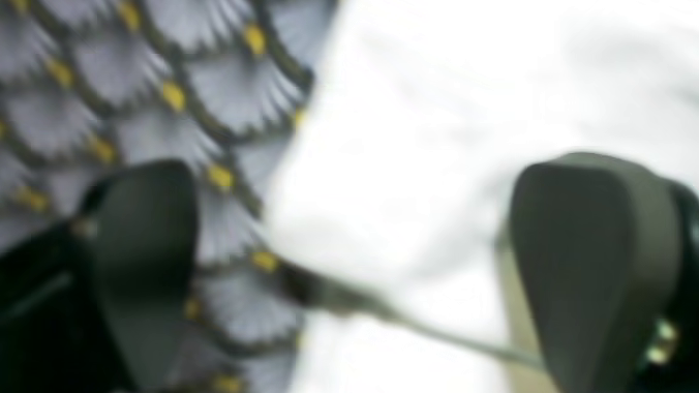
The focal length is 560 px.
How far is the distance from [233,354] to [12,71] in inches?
4.22

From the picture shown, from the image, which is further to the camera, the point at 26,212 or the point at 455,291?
the point at 26,212

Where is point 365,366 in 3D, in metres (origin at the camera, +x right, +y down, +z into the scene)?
(0.004, 0.047, 0.151)

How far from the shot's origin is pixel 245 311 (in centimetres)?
15.9

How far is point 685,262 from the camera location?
0.070 meters

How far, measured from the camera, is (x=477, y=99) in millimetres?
143

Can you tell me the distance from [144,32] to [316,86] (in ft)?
0.173

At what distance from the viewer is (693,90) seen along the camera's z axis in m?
0.130

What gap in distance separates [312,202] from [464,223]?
4.1cm

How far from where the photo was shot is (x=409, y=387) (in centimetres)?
14.8

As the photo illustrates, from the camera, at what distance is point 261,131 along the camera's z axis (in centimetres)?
15.7

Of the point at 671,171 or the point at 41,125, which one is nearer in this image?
the point at 671,171

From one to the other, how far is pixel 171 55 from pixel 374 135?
0.062m

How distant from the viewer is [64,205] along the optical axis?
0.171 meters

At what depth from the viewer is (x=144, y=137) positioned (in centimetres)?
16.5

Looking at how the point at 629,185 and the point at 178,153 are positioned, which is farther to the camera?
the point at 178,153

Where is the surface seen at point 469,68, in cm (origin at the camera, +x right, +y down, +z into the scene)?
(3.1, -3.2, 14.4)

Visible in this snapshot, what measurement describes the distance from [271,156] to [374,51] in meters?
0.040

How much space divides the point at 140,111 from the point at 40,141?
0.034 meters

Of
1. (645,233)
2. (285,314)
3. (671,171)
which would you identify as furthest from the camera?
(285,314)

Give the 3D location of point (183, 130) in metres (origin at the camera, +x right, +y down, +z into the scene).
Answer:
(-0.047, -0.018, 0.162)

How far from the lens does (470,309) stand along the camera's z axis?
0.144 m

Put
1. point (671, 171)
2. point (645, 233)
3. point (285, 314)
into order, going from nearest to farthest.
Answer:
point (645, 233) < point (671, 171) < point (285, 314)
